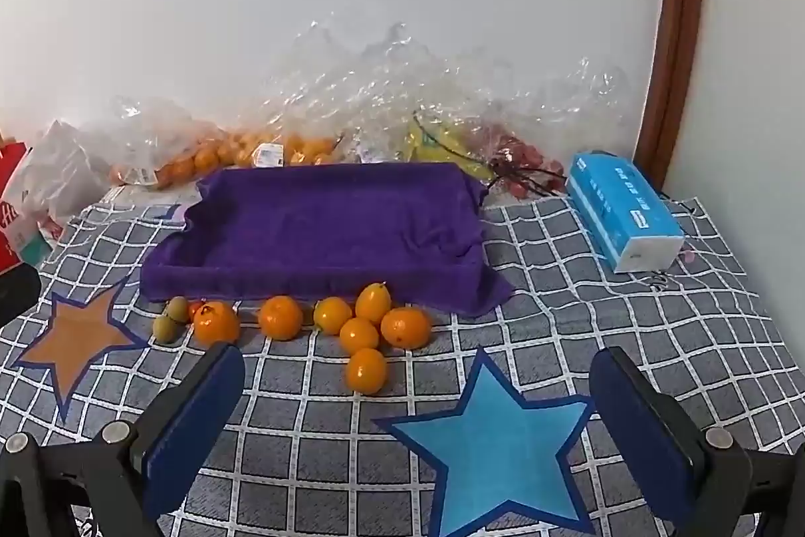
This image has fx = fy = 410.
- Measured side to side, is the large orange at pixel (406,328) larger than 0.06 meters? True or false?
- False.
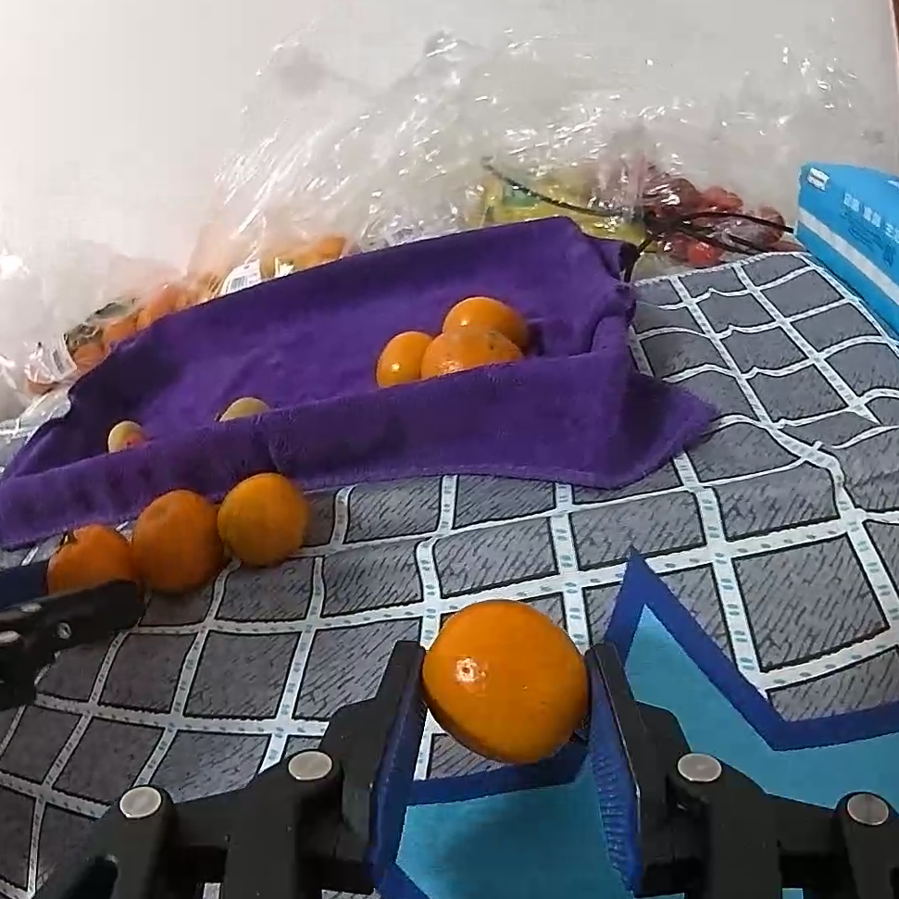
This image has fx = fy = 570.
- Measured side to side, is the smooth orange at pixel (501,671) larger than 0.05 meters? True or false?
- False.
